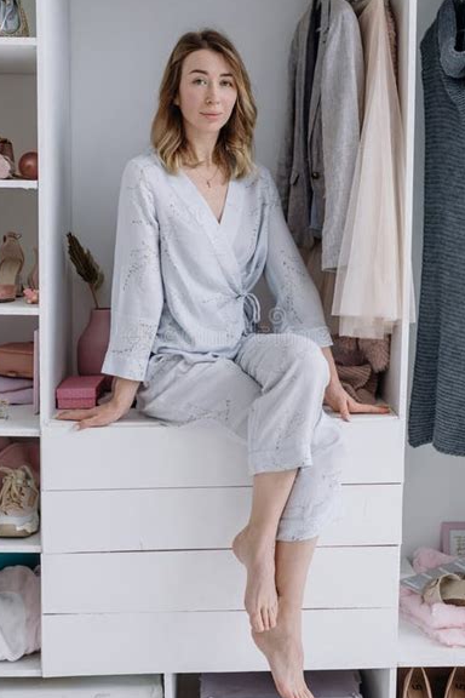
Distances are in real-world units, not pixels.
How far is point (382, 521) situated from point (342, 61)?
1049 mm

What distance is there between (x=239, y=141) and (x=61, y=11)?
551 mm

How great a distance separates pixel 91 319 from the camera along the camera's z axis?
2.60 meters

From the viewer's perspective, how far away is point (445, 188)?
2.44 meters

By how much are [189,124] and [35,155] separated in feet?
1.19

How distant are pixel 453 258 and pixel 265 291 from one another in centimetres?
55

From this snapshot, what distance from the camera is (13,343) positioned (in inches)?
105

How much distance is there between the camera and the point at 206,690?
98.3 inches

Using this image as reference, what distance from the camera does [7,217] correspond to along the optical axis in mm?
2749

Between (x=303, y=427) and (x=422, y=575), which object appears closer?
(x=303, y=427)

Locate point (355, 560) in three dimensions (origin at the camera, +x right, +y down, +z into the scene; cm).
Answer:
(28, 48, 236)

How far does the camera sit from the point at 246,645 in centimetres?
238

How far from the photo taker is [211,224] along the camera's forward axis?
2.36 m

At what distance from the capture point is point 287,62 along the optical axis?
2.68 meters

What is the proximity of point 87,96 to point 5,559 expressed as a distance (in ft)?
4.06

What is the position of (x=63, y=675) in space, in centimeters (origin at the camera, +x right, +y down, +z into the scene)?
(-38, 74, 238)

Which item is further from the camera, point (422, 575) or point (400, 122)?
point (422, 575)

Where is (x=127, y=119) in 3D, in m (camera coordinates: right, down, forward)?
(-0.27, -0.60, 2.69)

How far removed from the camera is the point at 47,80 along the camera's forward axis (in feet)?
7.50

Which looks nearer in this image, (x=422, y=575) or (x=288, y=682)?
(x=288, y=682)

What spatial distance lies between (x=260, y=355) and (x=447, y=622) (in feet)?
2.72
